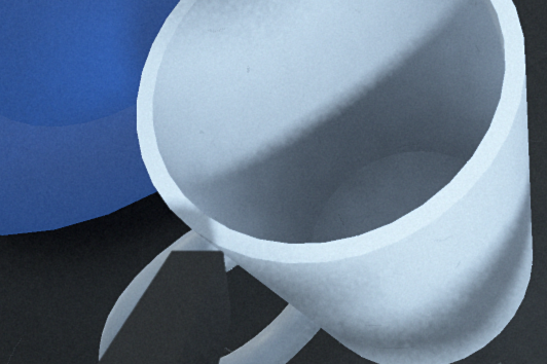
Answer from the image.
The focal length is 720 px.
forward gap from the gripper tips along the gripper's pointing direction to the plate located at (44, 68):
168 mm
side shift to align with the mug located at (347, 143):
Left by 19 mm
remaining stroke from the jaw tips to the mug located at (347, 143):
103 mm
